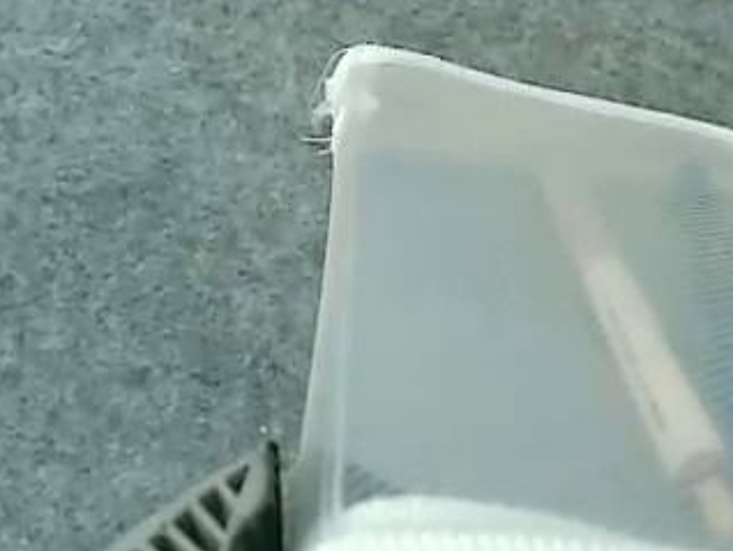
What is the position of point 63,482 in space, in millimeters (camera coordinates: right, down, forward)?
(-67, 46, 229)

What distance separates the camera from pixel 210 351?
0.781 feet

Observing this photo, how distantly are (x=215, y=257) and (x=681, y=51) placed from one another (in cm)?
12.6

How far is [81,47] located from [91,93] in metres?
0.013

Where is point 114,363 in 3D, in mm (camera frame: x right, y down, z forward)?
(-57, 20, 237)

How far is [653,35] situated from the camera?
26.4 centimetres

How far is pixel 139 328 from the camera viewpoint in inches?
9.45

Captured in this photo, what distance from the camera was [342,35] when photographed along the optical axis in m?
0.264

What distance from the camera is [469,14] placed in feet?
0.874

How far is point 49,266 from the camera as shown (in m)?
0.245

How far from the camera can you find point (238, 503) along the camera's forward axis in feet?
0.387

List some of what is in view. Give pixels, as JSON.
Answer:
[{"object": "pen", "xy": [644, 374]}]

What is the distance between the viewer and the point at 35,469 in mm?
230

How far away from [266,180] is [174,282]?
0.033 meters

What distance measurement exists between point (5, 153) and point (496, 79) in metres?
0.117
